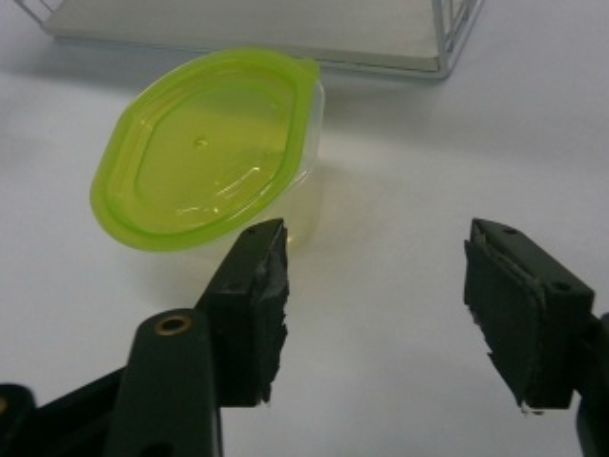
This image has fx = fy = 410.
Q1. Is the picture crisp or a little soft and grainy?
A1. A little soft and grainy

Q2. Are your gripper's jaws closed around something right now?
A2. No, they're open and empty

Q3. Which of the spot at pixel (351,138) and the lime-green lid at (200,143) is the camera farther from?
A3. the spot at pixel (351,138)

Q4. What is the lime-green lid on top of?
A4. A clear plastic container

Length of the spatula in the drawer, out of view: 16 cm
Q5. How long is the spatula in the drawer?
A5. The spatula in the drawer is 16 cm long.

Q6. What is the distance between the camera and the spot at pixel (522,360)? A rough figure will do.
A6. about 8 cm

